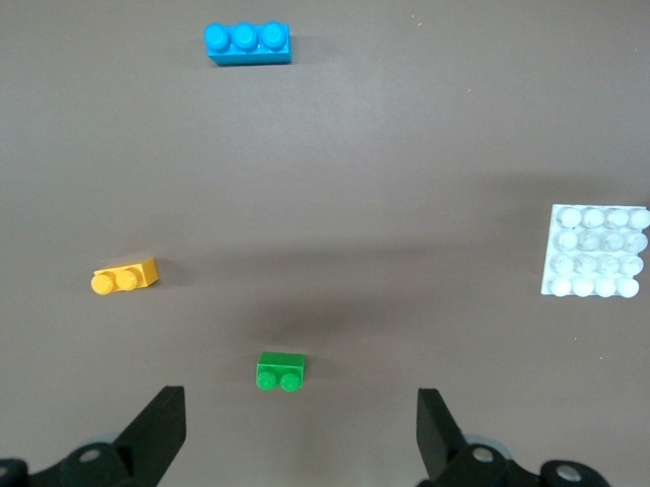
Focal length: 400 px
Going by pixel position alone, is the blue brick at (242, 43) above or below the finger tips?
above
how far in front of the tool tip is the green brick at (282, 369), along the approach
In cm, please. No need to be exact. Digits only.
35
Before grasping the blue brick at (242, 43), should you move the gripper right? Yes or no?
no
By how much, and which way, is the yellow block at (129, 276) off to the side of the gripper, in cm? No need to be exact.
left: 24
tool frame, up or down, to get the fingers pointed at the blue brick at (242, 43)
up
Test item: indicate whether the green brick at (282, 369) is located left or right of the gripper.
left
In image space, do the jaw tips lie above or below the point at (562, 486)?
above
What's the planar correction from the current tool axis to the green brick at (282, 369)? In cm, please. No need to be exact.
left: 5 and down: 13
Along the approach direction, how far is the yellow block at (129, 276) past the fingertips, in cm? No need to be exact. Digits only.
32
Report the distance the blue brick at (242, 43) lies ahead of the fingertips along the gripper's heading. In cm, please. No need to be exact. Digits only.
30
